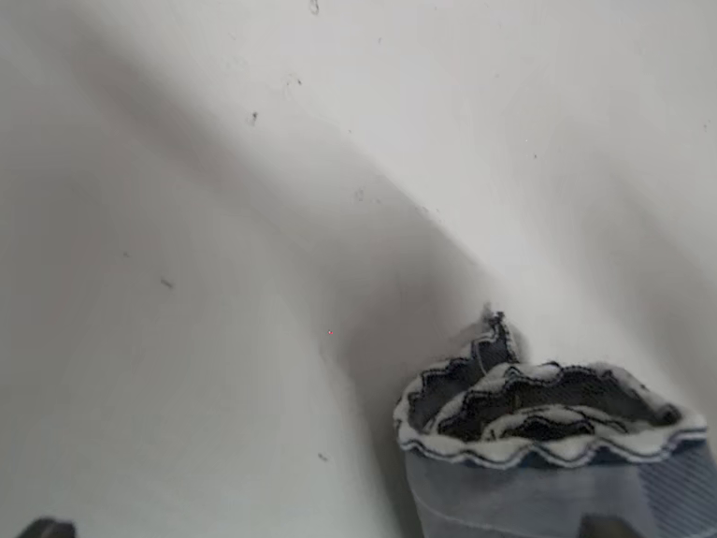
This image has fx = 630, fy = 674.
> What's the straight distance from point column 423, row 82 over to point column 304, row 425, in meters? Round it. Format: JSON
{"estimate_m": 0.12}
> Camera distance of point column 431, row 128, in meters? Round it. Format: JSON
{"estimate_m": 0.23}
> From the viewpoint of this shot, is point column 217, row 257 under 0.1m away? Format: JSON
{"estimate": false}
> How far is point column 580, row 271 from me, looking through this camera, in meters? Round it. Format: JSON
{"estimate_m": 0.29}
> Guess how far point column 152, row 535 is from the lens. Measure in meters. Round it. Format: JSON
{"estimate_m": 0.15}
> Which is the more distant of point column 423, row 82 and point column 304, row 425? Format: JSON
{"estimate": "point column 423, row 82"}
